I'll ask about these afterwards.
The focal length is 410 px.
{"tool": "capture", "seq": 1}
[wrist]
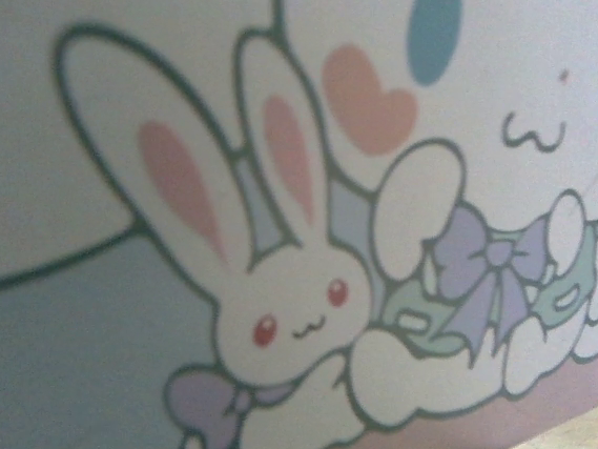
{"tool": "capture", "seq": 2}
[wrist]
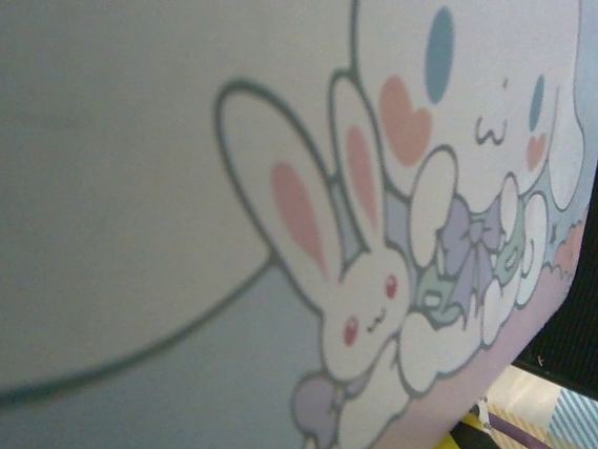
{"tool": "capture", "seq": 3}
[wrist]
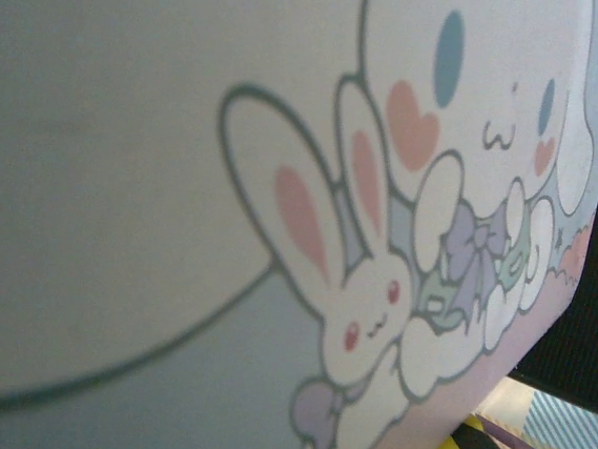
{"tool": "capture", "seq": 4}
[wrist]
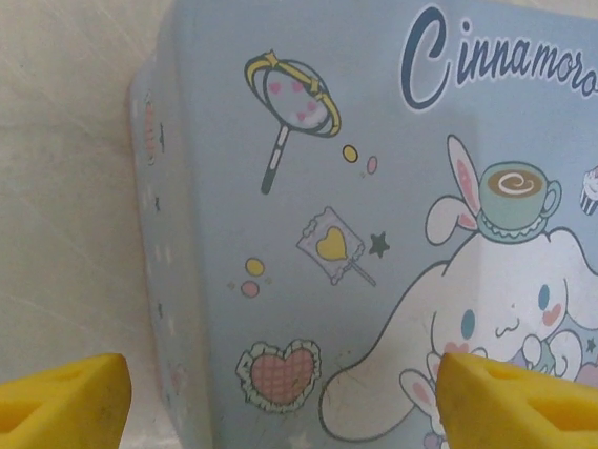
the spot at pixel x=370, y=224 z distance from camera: 92 mm
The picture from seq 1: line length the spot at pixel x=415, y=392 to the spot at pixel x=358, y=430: 8 mm
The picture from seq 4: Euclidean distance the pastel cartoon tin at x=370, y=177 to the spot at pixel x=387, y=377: 47 mm
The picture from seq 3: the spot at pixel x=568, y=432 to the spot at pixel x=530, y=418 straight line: 45 mm
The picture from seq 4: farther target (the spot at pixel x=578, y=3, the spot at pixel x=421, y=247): the spot at pixel x=578, y=3
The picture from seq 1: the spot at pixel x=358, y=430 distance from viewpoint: 45 mm
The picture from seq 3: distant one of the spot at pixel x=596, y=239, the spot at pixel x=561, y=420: the spot at pixel x=561, y=420
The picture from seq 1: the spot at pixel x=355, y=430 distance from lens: 45 mm
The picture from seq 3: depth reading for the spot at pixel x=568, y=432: 583 mm
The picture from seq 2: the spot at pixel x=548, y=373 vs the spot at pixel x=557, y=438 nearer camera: the spot at pixel x=548, y=373
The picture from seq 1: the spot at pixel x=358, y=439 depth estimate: 45 mm
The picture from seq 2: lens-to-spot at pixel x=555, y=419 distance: 594 mm
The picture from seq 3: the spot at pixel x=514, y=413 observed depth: 619 mm
